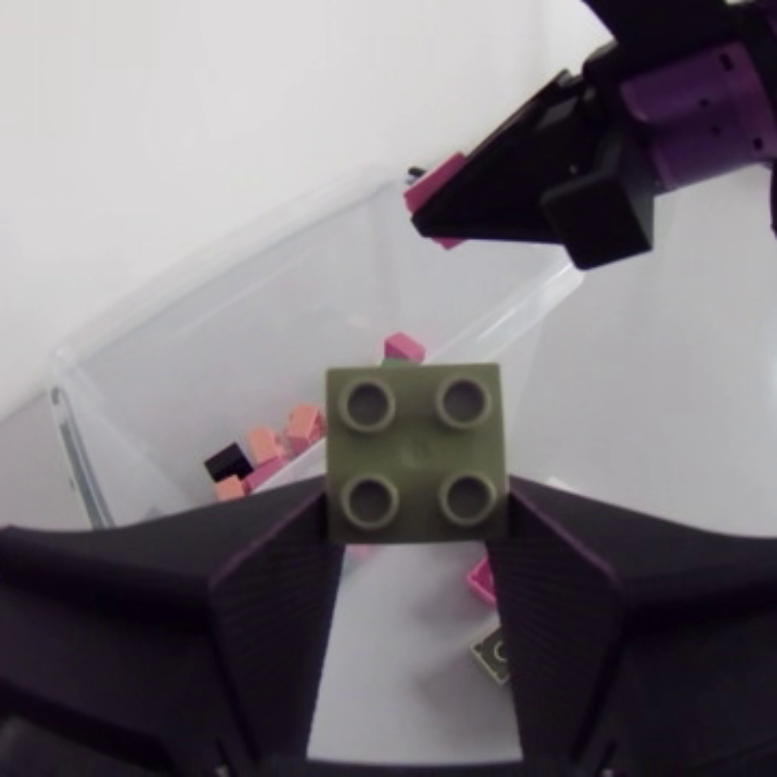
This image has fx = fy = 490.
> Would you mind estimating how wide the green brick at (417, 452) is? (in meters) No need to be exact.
0.03 m
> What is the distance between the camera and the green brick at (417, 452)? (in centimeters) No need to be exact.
8 cm
